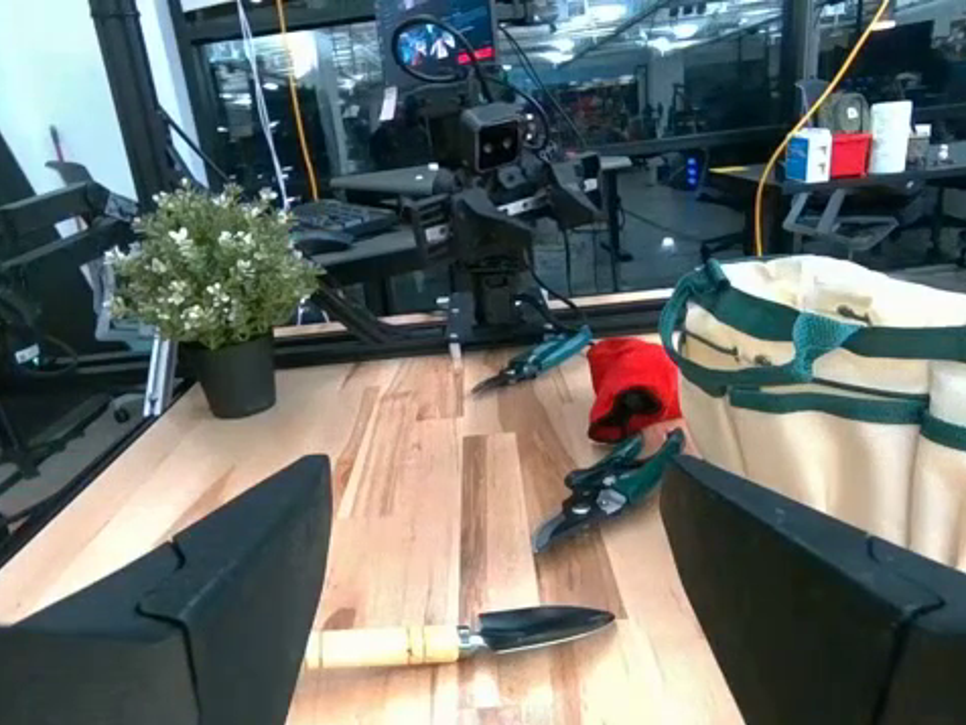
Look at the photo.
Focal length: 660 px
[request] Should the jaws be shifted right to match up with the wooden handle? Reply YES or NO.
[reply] NO
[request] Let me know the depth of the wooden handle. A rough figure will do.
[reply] The wooden handle is at a depth of 32 centimeters.
